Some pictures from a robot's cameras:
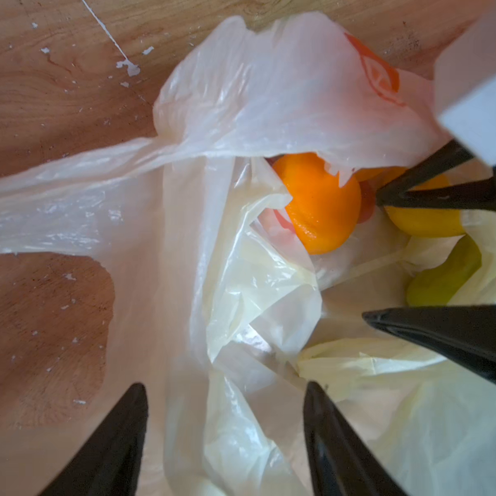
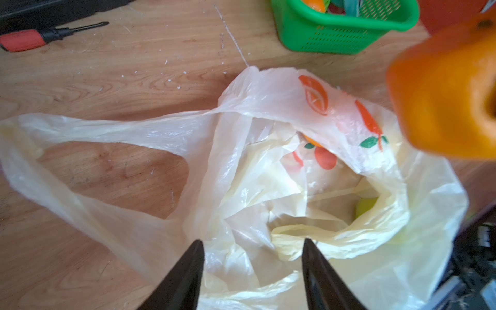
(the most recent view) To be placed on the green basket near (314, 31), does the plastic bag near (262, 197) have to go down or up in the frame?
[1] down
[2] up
2
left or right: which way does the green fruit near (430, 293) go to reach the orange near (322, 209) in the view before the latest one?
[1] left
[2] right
1
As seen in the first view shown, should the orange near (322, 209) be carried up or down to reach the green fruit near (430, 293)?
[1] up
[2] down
2
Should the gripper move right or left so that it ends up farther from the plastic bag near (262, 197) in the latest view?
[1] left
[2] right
1
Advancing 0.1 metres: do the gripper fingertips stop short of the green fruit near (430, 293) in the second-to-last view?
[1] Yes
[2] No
1
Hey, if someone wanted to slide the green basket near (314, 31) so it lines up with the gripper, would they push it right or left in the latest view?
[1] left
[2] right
1
